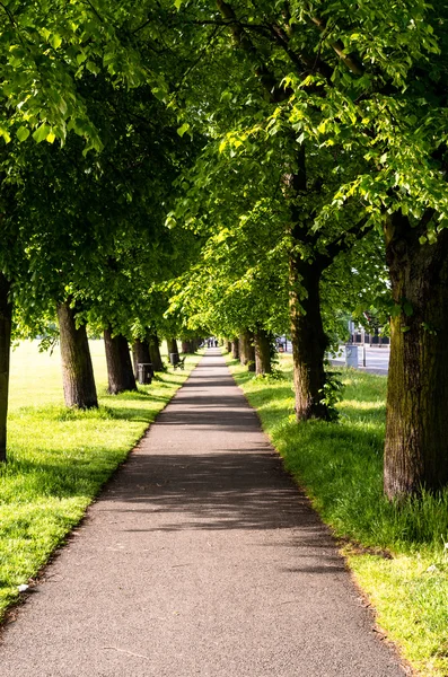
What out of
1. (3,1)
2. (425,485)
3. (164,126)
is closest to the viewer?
(3,1)

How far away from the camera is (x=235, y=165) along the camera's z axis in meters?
7.34

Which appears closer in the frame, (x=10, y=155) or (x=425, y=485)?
(x=425, y=485)

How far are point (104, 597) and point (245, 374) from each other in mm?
32296

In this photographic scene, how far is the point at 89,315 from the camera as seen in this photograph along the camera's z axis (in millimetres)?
14219

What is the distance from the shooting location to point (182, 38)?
31.3ft

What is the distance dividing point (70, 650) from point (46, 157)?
6417 millimetres

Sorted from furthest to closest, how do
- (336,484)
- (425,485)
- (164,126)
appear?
(164,126), (336,484), (425,485)

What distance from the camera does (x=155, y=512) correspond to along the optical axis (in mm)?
8352

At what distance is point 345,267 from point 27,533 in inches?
384

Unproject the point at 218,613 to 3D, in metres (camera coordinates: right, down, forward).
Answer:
(-0.04, 2.02, 5.05)

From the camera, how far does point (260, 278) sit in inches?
515

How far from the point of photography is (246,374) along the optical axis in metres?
37.3

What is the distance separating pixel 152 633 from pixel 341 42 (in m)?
5.89

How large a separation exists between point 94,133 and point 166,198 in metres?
4.36

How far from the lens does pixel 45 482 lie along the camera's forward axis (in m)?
9.43

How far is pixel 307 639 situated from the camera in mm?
4570

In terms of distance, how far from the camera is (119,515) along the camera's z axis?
8211 mm

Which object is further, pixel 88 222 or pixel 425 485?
pixel 88 222

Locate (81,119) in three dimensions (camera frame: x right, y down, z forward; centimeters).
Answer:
(-121, -188, 588)

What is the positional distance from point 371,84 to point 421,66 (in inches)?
20.2

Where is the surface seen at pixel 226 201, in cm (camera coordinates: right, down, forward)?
(4, -217, 1089)

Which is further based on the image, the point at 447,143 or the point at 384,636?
the point at 447,143
